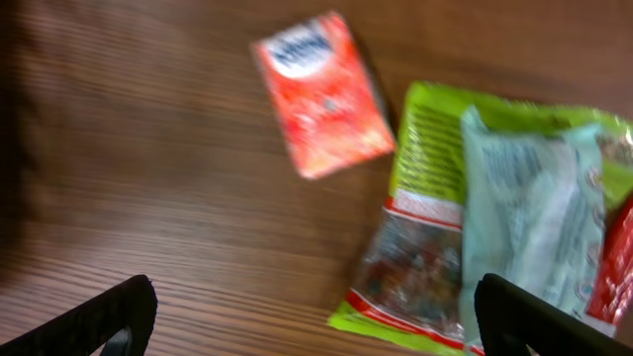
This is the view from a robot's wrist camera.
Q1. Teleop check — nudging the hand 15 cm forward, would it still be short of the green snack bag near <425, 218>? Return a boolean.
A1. false

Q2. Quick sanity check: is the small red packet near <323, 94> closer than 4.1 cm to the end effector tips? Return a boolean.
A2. false

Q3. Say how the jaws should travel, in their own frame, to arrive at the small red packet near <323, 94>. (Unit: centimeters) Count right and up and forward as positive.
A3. [+0.4, +3.9, +9.5]

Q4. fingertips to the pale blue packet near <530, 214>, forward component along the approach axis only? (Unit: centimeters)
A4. 6.5

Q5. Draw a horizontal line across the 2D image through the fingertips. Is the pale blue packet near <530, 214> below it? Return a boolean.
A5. false

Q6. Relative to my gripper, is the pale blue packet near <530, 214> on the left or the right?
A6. right

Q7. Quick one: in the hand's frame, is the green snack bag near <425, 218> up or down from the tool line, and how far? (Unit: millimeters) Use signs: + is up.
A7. -30

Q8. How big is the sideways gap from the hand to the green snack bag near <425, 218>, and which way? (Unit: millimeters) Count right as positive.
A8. +64

